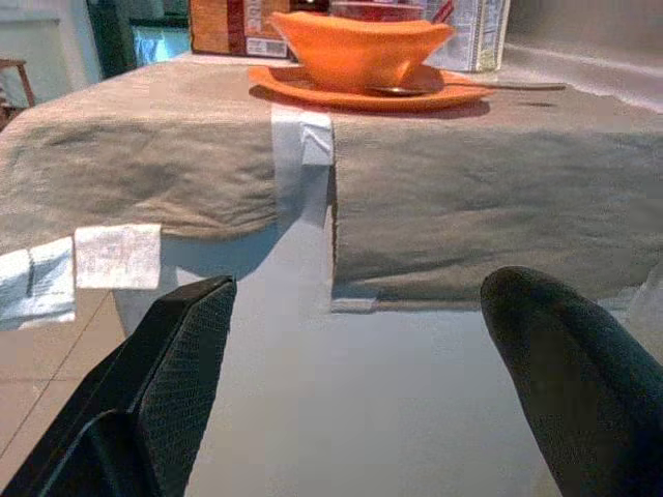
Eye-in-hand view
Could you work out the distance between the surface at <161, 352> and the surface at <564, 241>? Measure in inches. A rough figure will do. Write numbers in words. sixteen inches
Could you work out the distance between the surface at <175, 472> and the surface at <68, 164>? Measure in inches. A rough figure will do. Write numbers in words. twelve inches
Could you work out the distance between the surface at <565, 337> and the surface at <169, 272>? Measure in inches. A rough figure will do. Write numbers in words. fifteen inches
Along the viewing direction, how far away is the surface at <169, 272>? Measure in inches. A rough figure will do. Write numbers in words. sixteen inches
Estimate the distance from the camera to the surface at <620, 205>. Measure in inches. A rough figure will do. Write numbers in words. fifteen inches
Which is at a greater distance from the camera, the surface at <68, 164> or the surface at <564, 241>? the surface at <564, 241>
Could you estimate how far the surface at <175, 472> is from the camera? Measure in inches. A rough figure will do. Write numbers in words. three inches
